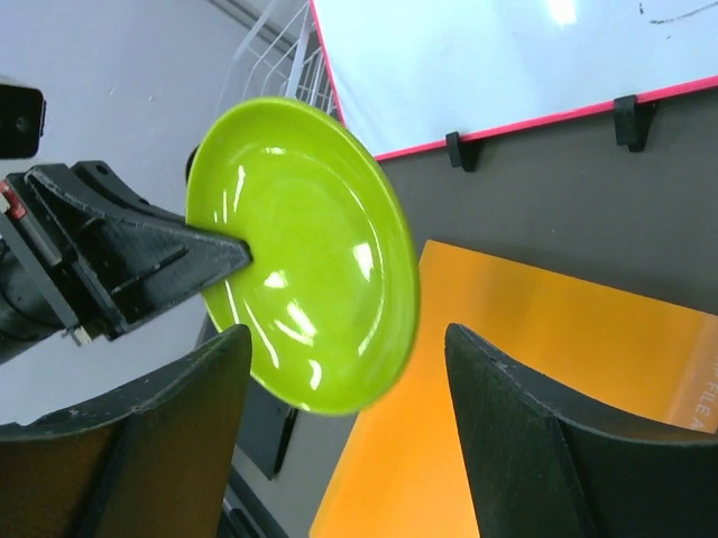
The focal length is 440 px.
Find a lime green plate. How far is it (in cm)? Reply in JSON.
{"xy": [325, 297], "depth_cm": 21.5}
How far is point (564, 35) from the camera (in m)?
0.301
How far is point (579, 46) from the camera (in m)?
0.296
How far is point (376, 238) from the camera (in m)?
0.182
